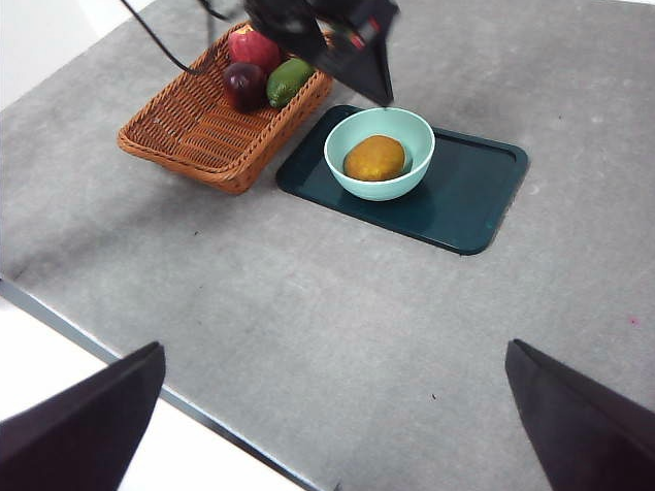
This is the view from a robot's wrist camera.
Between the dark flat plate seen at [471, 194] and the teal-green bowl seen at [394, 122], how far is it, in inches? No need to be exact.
I'd say 5 inches.
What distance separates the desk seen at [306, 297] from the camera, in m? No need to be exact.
It's about 0.47 metres away.
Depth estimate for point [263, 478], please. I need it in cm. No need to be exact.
Depth: 38 centimetres.
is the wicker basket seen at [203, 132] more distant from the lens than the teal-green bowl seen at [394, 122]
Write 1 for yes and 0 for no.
1
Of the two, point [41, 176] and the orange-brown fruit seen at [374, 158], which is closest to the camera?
Pretty sure it's the orange-brown fruit seen at [374, 158].
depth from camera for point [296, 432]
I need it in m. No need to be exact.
I'd estimate 0.40 metres.
